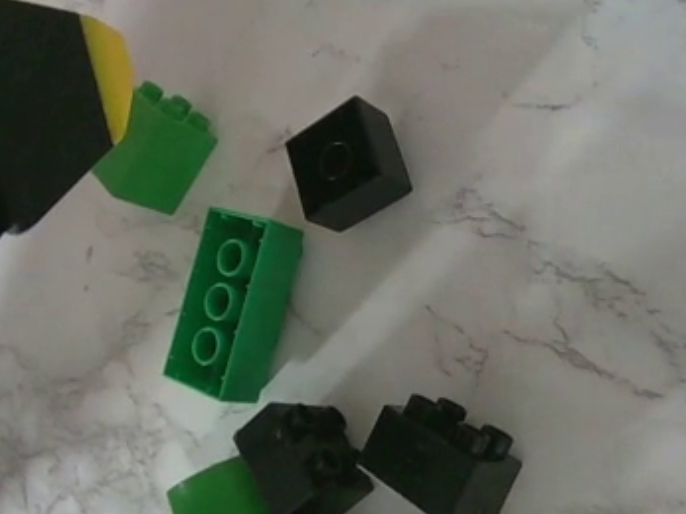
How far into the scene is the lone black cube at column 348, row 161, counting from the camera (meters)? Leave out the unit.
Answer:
0.249
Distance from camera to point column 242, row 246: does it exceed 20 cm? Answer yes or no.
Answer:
Yes
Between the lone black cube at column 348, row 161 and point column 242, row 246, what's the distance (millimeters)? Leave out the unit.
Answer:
50
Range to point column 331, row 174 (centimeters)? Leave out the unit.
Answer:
25.2
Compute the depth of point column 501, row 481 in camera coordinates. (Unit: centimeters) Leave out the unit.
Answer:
21.3
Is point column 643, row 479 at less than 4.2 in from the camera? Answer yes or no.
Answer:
No
